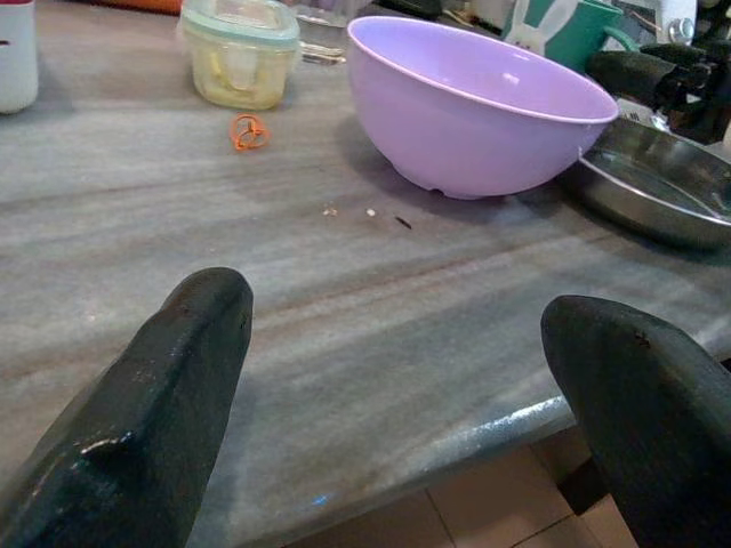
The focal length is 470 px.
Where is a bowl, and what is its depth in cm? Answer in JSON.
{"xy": [480, 102], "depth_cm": 19.0}
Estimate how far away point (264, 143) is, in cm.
25.6
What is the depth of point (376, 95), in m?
0.219
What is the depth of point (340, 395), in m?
0.143
